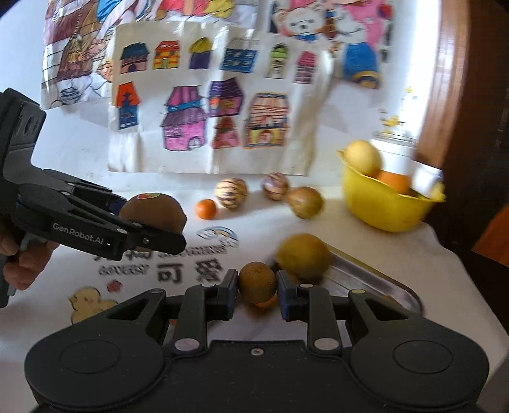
[request] Estimate the camera's range to the small round tan-brown fruit at x=257, y=283.
[reply] 13.7 cm
[request] If you stretched a string from the small round tan-brown fruit at x=257, y=283 straight to the brownish pear at x=305, y=202, how long would it be?
[reply] 24.9 cm
[request] I need the actual distance from the yellow lemon-like fruit at x=304, y=257 to the small mandarin at x=206, y=209, not the on-screen one.
[reply] 16.8 cm
[request] Which is closer to the camera if you compare the brownish pear and the yellow lemon-like fruit at x=304, y=257?
[reply] The yellow lemon-like fruit
